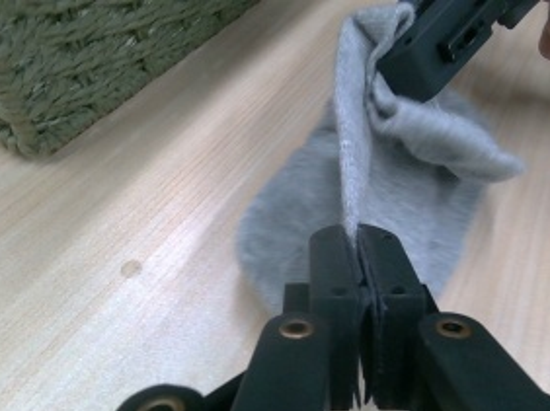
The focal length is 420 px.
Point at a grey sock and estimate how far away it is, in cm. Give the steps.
Pixel: (394, 164)
Edge pixels: (307, 141), (466, 223)
Apparent span = sqrt((466 - 307)^2 + (223 - 141)^2) = 179 px
Physical span ≈ 7.6 cm
Distance from the camera = focal length * physical span / apparent span = 420 * 7.6 / 179 = 17.8 cm
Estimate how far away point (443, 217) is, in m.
0.18
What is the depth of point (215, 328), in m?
0.13
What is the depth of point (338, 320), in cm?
7.2
